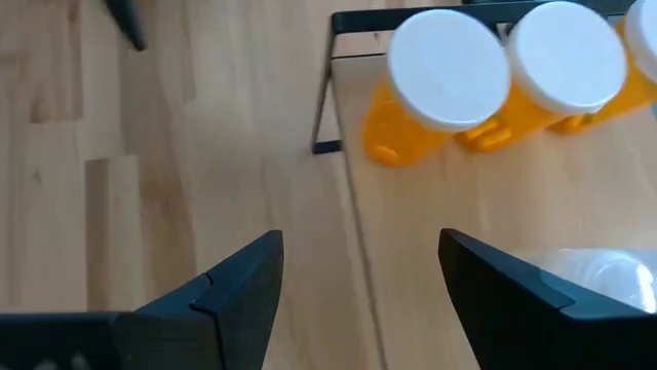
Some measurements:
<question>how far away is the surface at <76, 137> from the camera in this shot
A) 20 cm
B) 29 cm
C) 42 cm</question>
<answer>B</answer>
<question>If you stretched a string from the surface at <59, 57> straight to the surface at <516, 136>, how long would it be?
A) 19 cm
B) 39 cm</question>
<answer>B</answer>
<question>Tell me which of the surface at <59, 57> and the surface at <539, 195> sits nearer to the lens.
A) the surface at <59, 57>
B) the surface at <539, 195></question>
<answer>B</answer>
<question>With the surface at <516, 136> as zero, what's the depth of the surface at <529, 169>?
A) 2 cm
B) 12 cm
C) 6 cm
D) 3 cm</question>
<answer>D</answer>
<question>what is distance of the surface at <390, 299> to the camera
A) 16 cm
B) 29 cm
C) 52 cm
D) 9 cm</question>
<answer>A</answer>
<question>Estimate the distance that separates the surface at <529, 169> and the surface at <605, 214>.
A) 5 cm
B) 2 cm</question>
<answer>A</answer>
